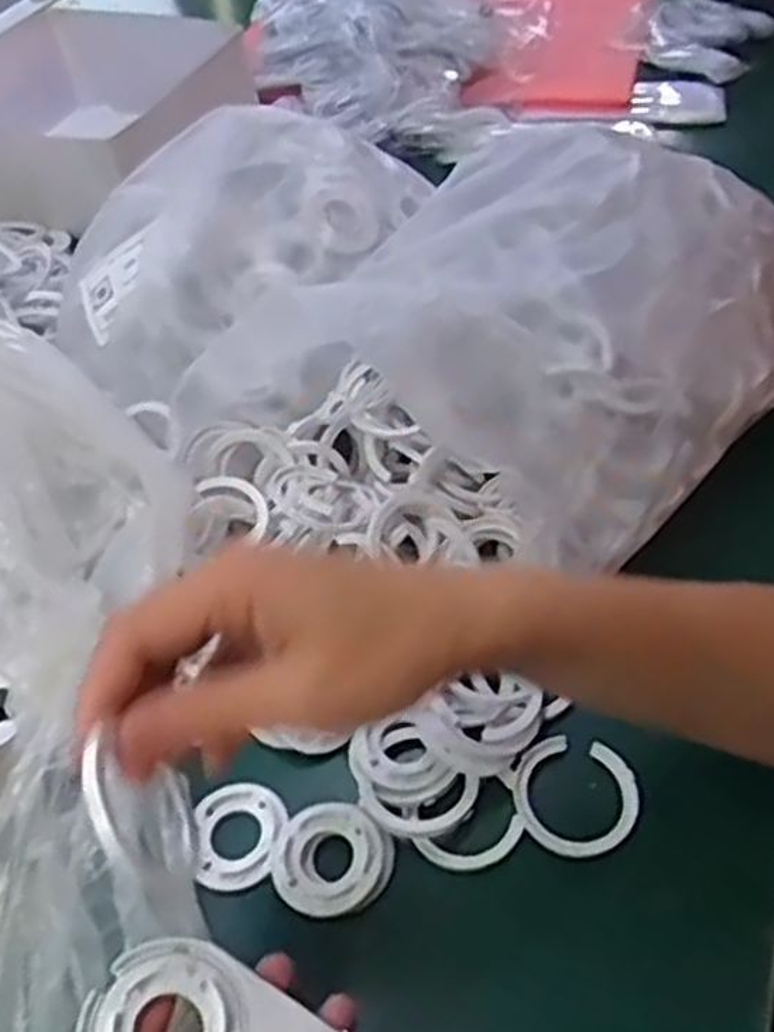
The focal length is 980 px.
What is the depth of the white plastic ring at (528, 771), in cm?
41.0
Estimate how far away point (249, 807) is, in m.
0.408
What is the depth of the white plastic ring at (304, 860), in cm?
39.7
